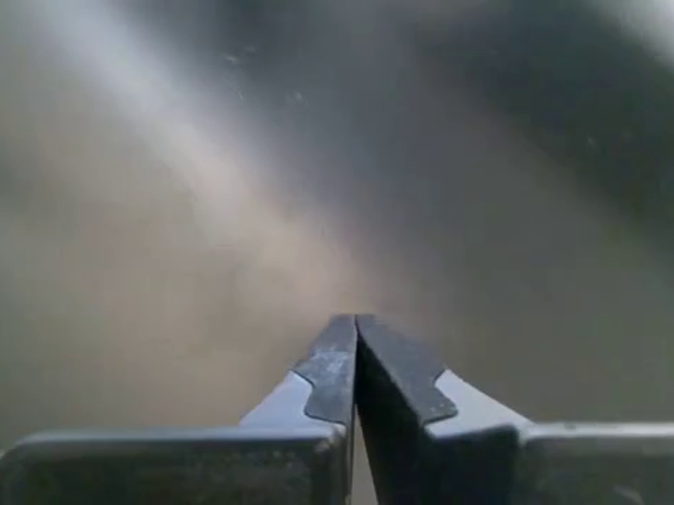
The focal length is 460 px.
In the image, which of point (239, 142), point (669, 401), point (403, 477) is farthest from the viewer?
point (239, 142)

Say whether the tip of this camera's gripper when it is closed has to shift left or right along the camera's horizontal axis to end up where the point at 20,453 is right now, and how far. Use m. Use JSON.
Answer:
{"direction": "left", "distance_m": 0.028}

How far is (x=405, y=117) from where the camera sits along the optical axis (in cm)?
29.2

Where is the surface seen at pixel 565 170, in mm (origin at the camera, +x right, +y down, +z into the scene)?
(134, -48, 274)

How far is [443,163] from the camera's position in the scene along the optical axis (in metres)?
0.28

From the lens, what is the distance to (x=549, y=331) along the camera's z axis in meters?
0.26

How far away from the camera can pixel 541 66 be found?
290 mm

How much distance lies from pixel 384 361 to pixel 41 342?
293 millimetres

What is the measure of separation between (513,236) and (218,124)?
20.2 cm

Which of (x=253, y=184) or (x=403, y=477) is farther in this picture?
(x=253, y=184)

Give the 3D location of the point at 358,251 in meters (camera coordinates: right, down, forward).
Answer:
(0.013, 0.000, 0.277)

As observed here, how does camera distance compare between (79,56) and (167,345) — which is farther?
(79,56)

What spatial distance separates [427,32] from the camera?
0.30 metres

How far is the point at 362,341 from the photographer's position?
8.7 cm

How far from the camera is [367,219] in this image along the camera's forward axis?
280 millimetres

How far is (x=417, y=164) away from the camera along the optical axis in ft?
0.93

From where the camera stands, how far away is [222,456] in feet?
0.11

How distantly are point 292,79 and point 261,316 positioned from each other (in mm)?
160

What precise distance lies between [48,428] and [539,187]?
1.101 feet

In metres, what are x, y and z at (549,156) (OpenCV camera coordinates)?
(0.126, -0.057, 0.277)

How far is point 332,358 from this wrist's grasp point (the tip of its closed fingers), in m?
0.03

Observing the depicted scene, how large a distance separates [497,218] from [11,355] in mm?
322

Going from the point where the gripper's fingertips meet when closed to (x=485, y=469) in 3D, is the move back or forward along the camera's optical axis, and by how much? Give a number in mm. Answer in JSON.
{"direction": "back", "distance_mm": 67}

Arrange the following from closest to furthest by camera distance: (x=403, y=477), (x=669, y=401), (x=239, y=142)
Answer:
(x=403, y=477)
(x=669, y=401)
(x=239, y=142)

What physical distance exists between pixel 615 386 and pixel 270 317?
0.19 m

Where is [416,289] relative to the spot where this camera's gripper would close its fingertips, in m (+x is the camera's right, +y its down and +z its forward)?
(0.041, 0.003, 0.159)

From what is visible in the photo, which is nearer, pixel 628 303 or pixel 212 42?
pixel 628 303
